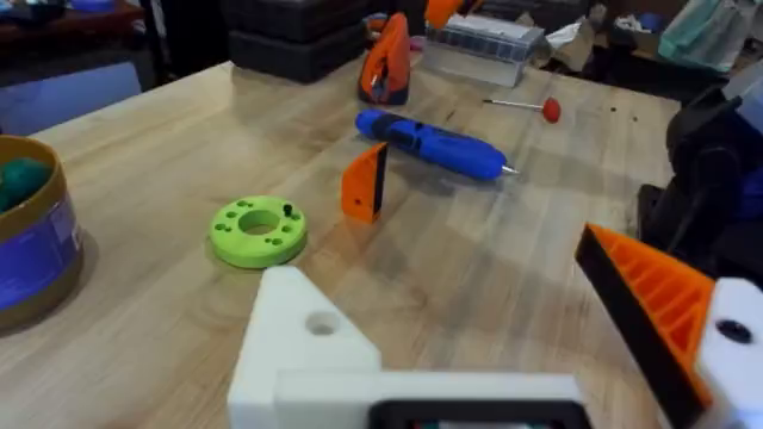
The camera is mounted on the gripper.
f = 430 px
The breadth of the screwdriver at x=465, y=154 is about 43 millimeters.
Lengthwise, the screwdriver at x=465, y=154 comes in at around 220 millimeters.
